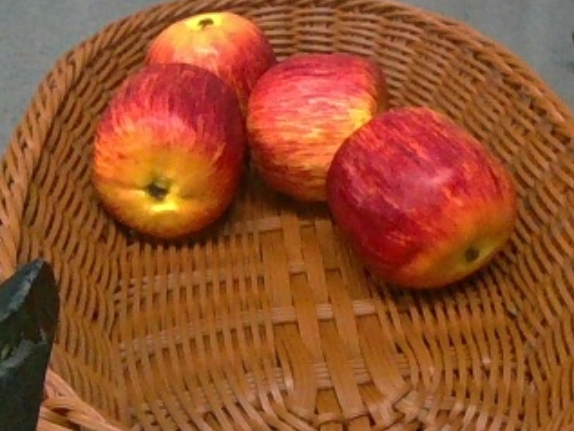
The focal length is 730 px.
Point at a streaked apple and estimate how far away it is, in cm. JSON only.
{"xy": [422, 200], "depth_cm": 26.3}
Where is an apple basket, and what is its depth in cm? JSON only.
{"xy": [245, 390], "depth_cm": 25.1}
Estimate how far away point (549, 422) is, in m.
0.228
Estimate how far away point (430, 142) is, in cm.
27.6
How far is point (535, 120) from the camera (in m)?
0.334
